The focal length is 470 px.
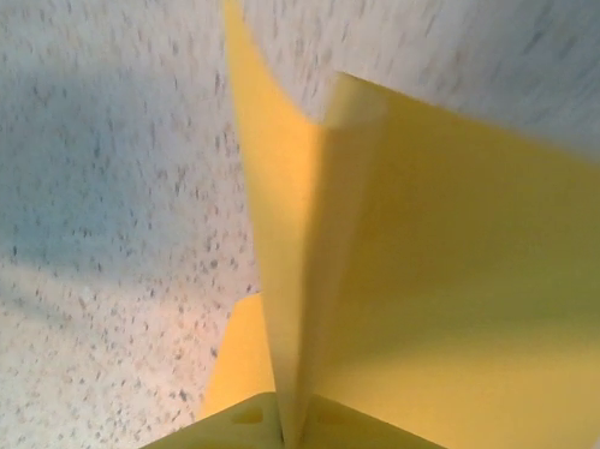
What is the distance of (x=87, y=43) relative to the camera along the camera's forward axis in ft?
0.725

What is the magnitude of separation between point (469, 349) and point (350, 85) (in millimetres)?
90

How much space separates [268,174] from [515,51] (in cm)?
8.7

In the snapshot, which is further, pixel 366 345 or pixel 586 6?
pixel 366 345

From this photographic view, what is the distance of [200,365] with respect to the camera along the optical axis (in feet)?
0.614

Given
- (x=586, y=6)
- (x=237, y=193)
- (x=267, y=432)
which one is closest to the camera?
(x=267, y=432)

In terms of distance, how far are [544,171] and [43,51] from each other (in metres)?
0.237

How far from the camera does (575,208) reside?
12.6 centimetres

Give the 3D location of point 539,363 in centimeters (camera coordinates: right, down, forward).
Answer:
(6.6, 3.9, 13.0)

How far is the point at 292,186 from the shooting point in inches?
6.66

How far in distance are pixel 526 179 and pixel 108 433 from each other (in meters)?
0.207

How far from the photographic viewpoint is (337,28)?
158 mm

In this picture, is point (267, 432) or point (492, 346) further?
point (492, 346)

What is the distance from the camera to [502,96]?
5.26 inches

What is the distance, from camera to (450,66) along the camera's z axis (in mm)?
141

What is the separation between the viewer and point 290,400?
0.273ft

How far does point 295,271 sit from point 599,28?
112 mm

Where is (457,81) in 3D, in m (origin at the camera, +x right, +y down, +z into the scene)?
(0.046, -0.042, 0.140)

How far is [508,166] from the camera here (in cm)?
13.5

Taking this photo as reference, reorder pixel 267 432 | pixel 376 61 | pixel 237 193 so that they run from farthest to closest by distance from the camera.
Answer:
pixel 237 193, pixel 376 61, pixel 267 432

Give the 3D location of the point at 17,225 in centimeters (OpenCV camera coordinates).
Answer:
(-15.4, 0.0, 25.1)

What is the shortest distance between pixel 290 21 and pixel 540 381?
0.457ft

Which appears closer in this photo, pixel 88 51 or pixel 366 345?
pixel 366 345
